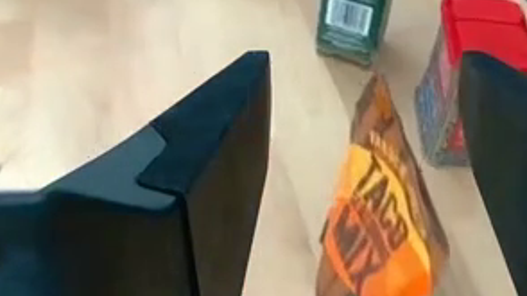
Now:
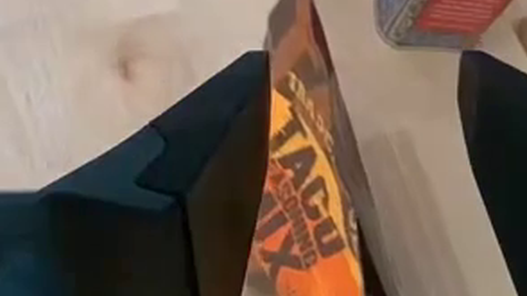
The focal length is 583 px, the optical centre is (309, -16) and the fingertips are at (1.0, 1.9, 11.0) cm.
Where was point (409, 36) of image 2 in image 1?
[447, 156]
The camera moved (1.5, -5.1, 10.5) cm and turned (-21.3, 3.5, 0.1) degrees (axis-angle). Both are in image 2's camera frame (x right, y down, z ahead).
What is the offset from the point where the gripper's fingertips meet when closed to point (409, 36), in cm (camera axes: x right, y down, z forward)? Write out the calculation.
In image 1: (447, 156)
Lens distortion: small
With the camera's turn undone = (447, 156) rotated by (21.3, -3.5, -0.1) degrees = (405, -67)
Parallax in y = -67 - 36 = -103 px
Pixels from centre = -67 - (-16) = -51 px
Depth = (focal length · move down - pixels from centre · move ahead) / parallax = (583 · (-5.1) - (-51) · 10.5) / (-103) = (-2973.3 - (-535.5)) / (-103) = -2437.8 / (-103) = 23.7 cm
Right of the camera = (x - centre x) · depth / focal length = (409 - 309) · 23.7 / 583 = 4.1 cm
Down from the camera = (y - centre y) · depth / focal length = (36 - (-16)) · 23.7 / 583 = 2.1 cm
Offset = (right, down, depth) - fingertips = (4.1, 2.1, 23.7) - (1.0, 1.9, 11.0) = (3.1, 0.2, 12.7) cm
Would closing now pinch that exact spot? no
